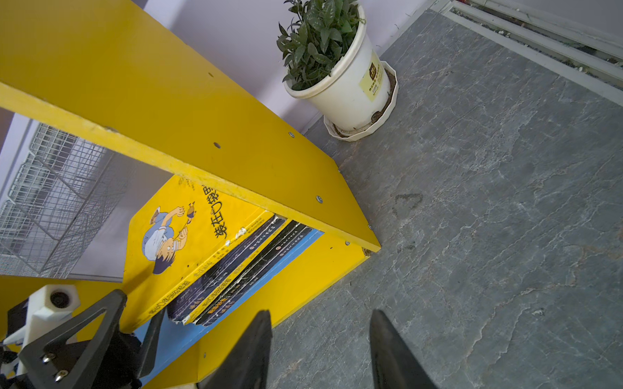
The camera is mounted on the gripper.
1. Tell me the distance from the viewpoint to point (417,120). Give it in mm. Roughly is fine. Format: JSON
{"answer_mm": 384}
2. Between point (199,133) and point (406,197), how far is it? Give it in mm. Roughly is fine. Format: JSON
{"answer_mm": 294}
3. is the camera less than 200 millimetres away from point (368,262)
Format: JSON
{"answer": false}
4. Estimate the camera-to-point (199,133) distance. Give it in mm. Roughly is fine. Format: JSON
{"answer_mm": 184}
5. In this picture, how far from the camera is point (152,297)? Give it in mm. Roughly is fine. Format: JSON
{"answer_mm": 265}
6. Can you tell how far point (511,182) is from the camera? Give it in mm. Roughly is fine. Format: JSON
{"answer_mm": 276}
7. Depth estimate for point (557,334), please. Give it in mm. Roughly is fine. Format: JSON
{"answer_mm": 219}
